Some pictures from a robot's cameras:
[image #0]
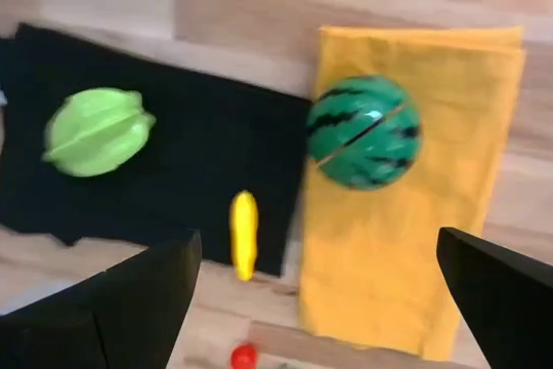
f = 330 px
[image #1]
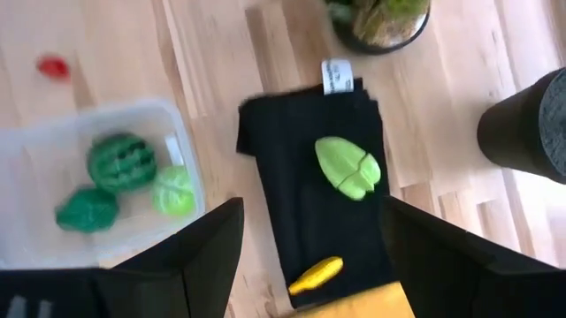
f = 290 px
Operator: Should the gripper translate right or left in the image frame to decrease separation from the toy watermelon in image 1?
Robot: left
